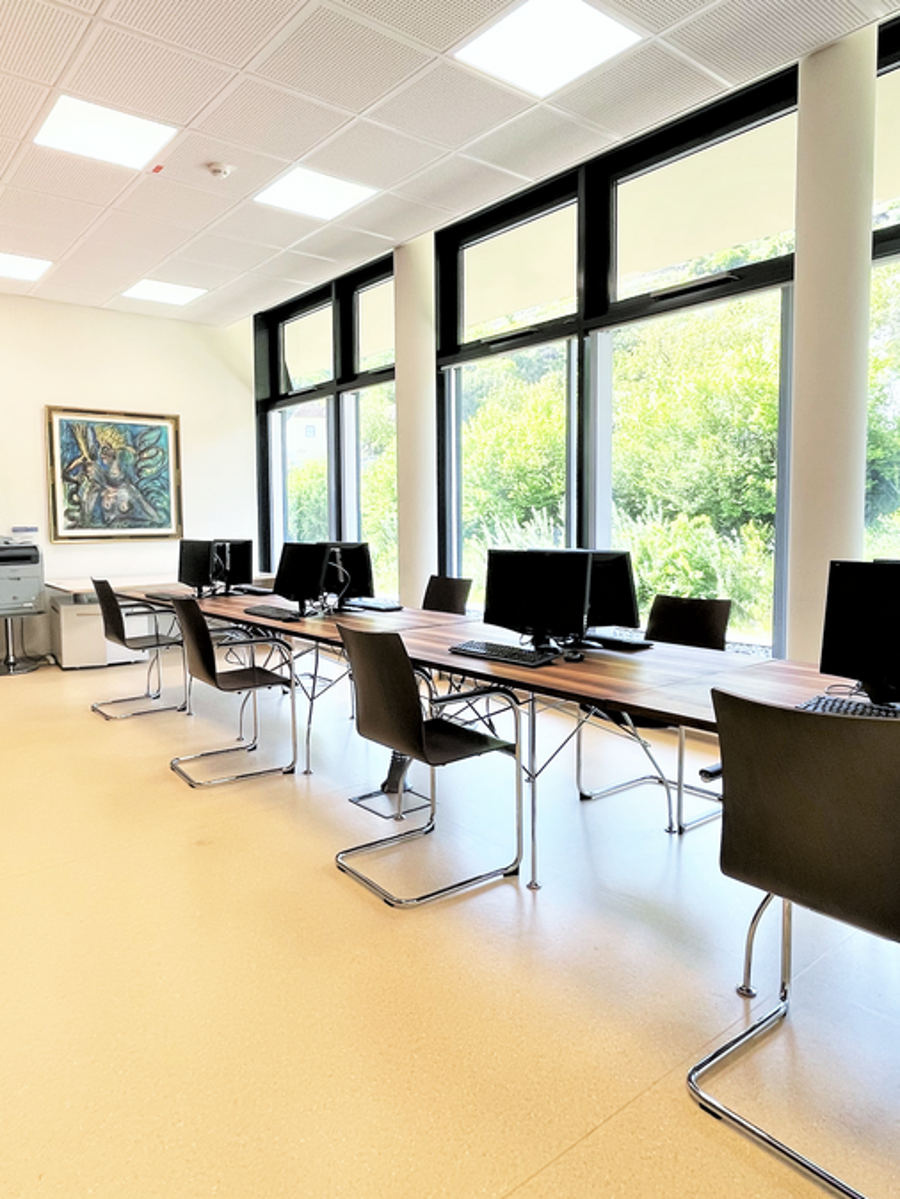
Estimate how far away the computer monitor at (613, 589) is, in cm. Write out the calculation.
Edges: (613, 549), (613, 626)
Physical size ≈ 31.6 cm
Size in pixels = 626 − 549 = 77 px
Focal length ≈ 780 px
Depth = focal length × physical size / size in pixels = 780 × 31.6 / 77 = 320.1 cm
